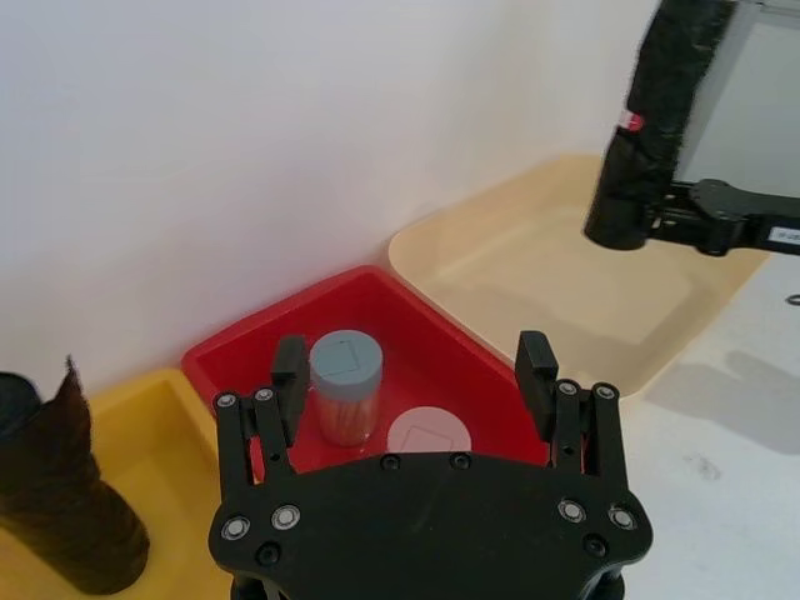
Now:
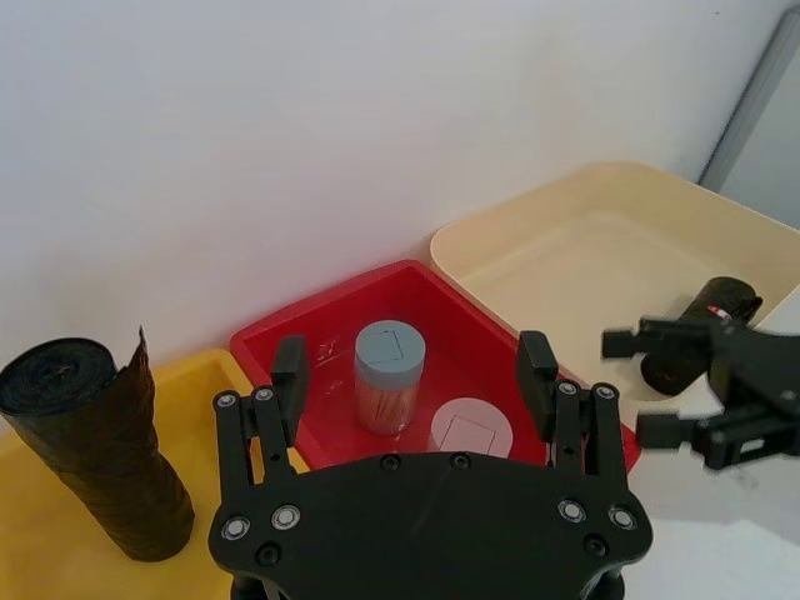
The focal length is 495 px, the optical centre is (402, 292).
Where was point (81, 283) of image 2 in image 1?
out of view
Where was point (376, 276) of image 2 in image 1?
[333, 285]
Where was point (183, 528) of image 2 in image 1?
[135, 558]
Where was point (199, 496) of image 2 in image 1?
[154, 523]
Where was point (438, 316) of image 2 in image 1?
[397, 322]
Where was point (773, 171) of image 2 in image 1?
[726, 160]
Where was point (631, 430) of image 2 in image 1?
hidden
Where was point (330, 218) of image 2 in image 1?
[280, 227]
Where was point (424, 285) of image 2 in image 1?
[382, 291]
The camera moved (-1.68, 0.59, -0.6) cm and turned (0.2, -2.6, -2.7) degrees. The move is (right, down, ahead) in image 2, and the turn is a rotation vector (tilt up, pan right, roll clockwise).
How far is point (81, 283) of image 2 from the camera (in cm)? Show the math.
In image 1: out of view, so can't triangulate
Depth by eye ≈ 28.5 cm
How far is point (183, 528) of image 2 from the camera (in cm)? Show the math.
In image 1: (135, 558)
Lens distortion: small
Corrected for the turn = (135, 558) rotated by (-0.2, 2.6, 2.7) degrees = (151, 542)
Disparity in x = 151 - 183 = -32 px
Pixels from centre = 151 - 402 = -251 px
Depth = (focal length × move right - pixels from centre × move ahead) / disparity = (495 × (-1.68) - (-251) × (-0.6)) / (-32) = (-831.6 - 150.6) / (-32) = -982.2 / (-32) = 30.7 cm
